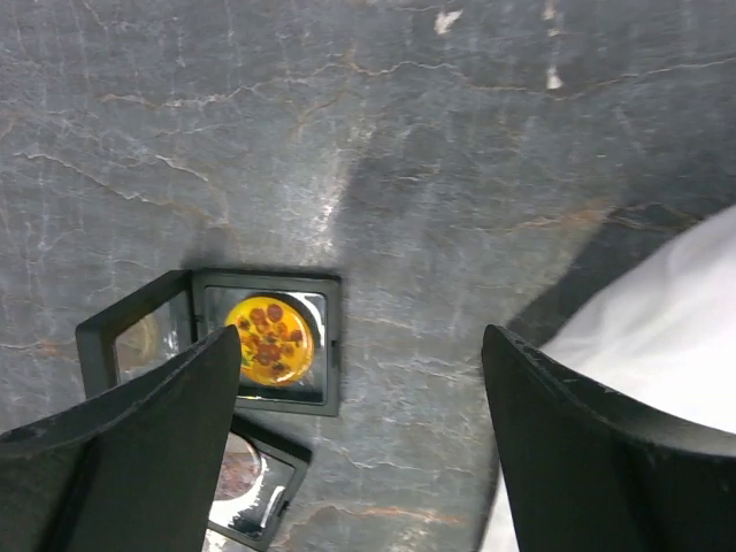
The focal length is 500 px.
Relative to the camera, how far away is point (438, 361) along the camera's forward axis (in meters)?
0.23

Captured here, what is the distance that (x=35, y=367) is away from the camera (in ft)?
0.86

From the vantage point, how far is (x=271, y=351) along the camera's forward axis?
0.23 meters

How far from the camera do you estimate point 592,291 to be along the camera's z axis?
215 mm

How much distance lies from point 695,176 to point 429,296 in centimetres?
11.7

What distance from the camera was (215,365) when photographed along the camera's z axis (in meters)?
0.12

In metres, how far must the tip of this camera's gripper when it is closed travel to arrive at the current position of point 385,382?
0.10

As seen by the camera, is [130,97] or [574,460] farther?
[130,97]

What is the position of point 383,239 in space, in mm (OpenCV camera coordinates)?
(7, -16, 219)

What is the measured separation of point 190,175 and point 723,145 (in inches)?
8.66

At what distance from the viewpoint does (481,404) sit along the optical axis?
0.24m

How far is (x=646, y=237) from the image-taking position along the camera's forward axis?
20.5 centimetres

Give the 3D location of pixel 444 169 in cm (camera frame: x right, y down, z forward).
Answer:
(3.2, -4.4, 20.8)

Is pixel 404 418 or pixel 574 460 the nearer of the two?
pixel 574 460

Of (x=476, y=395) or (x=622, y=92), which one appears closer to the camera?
(x=622, y=92)

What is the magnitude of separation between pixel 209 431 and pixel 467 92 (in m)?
0.16

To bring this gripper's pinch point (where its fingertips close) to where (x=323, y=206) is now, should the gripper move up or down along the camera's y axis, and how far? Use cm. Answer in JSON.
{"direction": "up", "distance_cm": 5.0}

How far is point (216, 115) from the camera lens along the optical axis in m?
0.21

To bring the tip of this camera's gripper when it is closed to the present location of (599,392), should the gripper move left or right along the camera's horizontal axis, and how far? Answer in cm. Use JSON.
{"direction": "right", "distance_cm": 4.6}

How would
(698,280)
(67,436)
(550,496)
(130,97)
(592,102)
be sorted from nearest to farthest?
(67,436), (550,496), (698,280), (592,102), (130,97)

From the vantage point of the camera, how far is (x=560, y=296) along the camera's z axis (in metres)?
0.22

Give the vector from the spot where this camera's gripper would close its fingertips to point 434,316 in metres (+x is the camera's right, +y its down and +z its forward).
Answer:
(0.032, 0.000, 0.078)

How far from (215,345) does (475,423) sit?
0.16m

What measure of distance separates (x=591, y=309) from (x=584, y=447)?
12.6 centimetres

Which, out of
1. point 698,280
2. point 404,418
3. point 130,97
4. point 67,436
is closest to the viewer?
point 67,436

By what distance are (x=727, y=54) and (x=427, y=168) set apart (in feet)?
0.39

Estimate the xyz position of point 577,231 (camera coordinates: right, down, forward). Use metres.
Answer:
(0.088, -0.019, 0.208)
